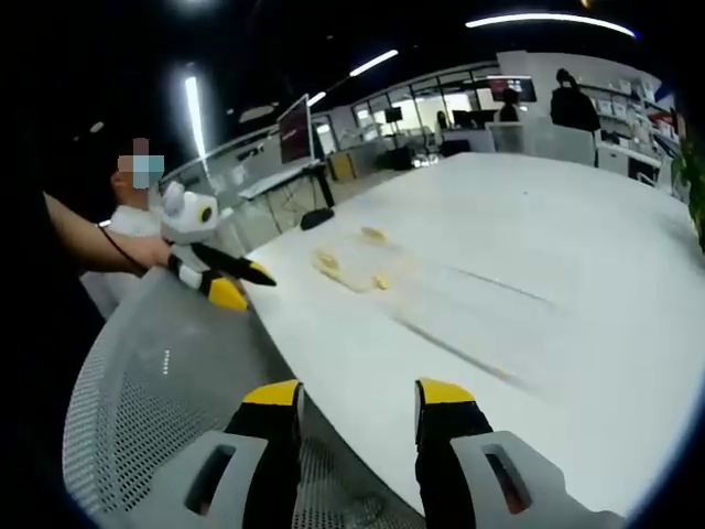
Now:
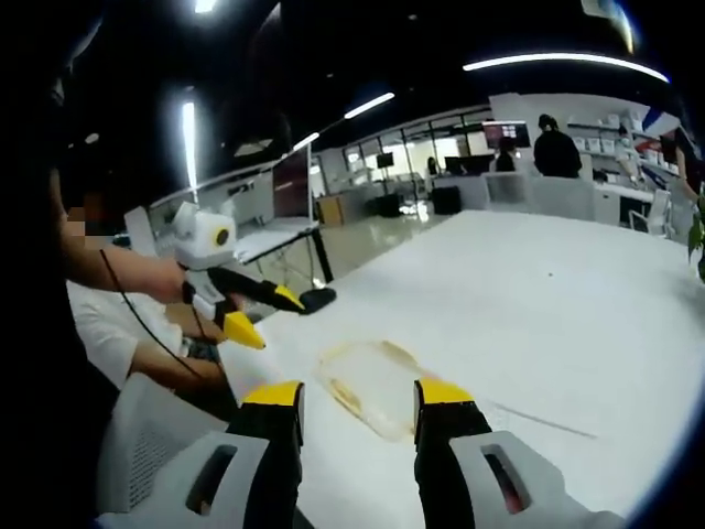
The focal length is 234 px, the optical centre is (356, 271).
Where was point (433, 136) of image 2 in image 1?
[442, 91]
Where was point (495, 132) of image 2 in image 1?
[500, 86]
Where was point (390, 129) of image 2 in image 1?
[398, 85]
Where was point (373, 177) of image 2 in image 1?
[383, 132]
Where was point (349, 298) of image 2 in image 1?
[347, 214]
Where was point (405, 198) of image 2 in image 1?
[417, 152]
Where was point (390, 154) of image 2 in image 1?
[398, 109]
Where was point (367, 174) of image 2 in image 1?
[377, 129]
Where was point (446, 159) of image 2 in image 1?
[454, 112]
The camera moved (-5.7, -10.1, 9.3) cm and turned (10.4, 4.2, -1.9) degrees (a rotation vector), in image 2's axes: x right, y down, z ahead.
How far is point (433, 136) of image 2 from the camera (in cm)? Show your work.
Match in image 1: (442, 91)
Lens distortion: too large to triangulate
Estimated depth ~ 478.0 cm
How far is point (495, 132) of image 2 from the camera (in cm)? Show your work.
Match in image 1: (500, 86)
Lens distortion: too large to triangulate
Estimated depth ~ 226.4 cm
